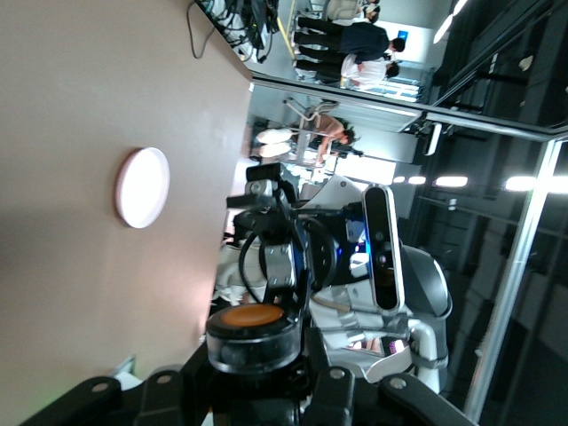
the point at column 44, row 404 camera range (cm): 65
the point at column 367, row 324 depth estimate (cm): 34
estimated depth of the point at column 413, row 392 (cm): 10
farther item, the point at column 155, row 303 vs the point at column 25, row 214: point at column 155, row 303
